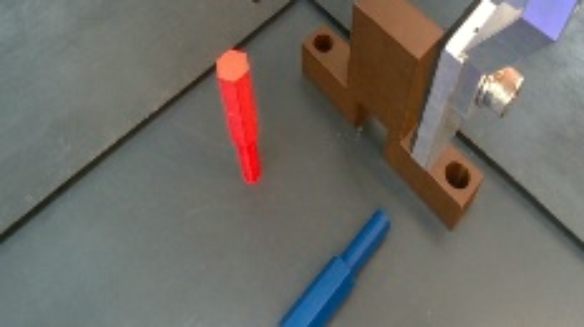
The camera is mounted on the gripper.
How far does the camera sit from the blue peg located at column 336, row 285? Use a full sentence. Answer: In this image, the depth of the blue peg located at column 336, row 285 is roughly 273 mm.
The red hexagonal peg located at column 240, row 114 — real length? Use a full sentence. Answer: The span of the red hexagonal peg located at column 240, row 114 along its longest direction is 96 mm.
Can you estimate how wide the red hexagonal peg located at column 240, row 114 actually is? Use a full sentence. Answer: The red hexagonal peg located at column 240, row 114 is approximately 19 mm in width.
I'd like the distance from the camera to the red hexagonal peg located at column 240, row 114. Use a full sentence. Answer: Looking through the camera, the red hexagonal peg located at column 240, row 114 is about 273 mm away.
